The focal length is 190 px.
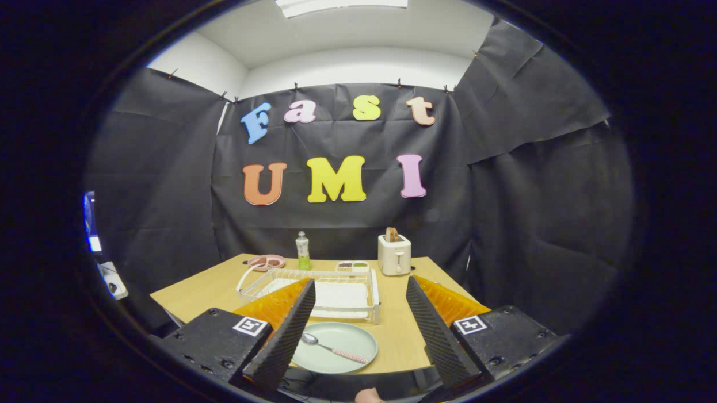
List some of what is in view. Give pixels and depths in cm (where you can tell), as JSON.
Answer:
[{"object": "white dish rack", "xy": [340, 296], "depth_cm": 53.4}, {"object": "pink dish", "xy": [270, 261], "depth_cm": 86.8}, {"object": "white toaster", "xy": [395, 254], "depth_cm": 72.2}, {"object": "wooden table", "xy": [207, 292]}, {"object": "pale green plate", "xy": [345, 341], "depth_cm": 29.7}, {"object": "clear bottle", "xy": [302, 250]}]

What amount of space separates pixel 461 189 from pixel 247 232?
1.423 m

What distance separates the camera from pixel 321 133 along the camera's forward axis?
110.1 centimetres

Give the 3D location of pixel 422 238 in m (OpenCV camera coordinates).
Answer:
(0.389, 0.261, 1.069)

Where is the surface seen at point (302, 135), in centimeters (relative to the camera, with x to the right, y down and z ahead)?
(-36.0, -49.4, 109.6)

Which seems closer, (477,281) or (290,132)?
(477,281)

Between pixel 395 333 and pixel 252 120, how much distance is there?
1556 millimetres

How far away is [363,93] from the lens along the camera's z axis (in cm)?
112.6

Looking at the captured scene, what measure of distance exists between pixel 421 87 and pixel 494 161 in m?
0.902

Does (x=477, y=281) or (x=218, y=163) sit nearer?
(x=477, y=281)

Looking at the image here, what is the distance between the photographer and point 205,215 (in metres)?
0.943

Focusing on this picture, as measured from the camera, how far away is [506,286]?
1.875 ft

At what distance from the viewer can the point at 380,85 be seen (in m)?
1.133

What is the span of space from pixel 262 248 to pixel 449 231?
1.195 metres

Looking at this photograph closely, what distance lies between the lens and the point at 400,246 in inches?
28.40

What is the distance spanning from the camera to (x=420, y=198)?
108.6 cm

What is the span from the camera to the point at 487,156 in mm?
844
